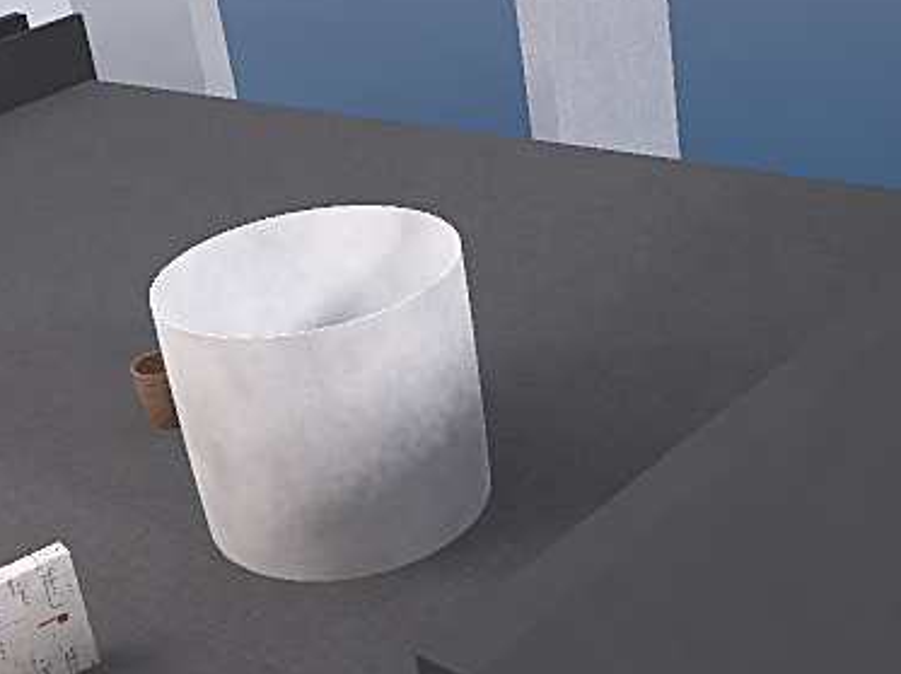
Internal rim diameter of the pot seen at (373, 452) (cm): 22.4 centimeters
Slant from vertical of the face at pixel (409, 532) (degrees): 3°
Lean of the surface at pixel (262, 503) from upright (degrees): 2°
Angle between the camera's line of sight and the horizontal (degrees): 26°
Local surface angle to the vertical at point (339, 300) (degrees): 1°
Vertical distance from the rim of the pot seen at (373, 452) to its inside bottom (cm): 18.7 centimeters
